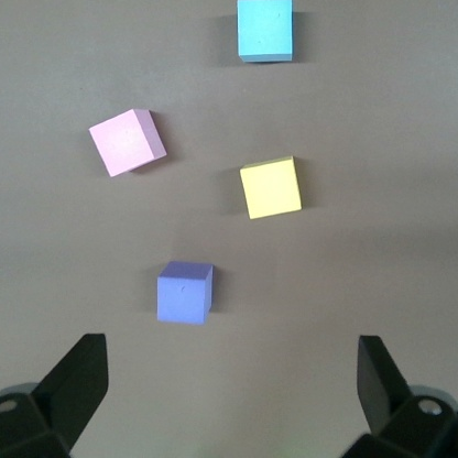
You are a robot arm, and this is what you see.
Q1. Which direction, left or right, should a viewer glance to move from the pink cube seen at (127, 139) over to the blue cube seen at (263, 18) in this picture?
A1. right

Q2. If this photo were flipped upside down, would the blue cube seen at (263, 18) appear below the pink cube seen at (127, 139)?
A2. yes

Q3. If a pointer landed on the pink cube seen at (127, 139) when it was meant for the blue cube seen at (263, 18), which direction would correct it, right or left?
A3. right

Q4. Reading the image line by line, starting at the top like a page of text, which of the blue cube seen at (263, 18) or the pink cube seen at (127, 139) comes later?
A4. the pink cube

